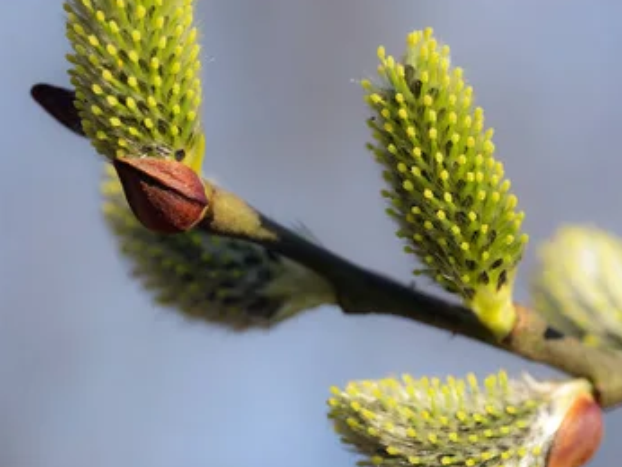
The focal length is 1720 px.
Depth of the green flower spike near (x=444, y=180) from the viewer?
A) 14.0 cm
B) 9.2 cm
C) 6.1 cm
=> A
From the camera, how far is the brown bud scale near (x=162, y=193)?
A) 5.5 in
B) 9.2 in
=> A
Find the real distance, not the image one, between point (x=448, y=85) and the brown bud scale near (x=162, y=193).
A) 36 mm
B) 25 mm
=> B
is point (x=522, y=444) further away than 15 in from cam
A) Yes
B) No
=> B
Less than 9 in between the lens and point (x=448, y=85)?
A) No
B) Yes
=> B
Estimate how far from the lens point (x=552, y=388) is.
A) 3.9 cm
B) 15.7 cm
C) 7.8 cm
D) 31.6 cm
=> B
